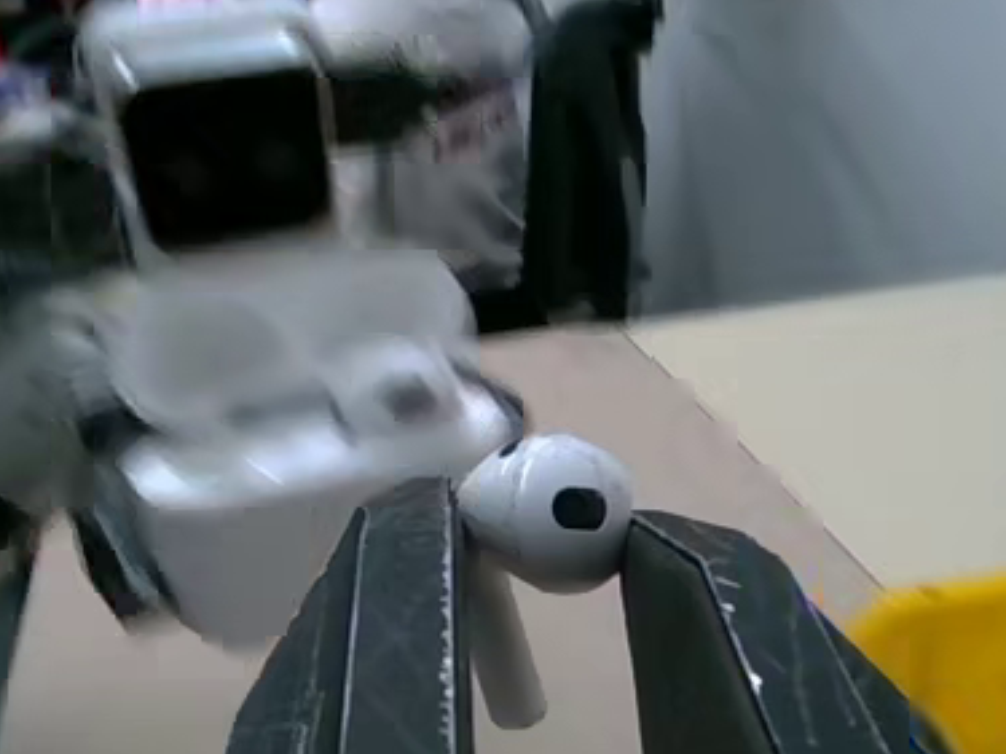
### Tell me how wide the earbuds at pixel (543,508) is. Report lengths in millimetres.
about 15 mm

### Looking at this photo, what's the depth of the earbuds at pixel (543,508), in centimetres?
about 9.4 cm

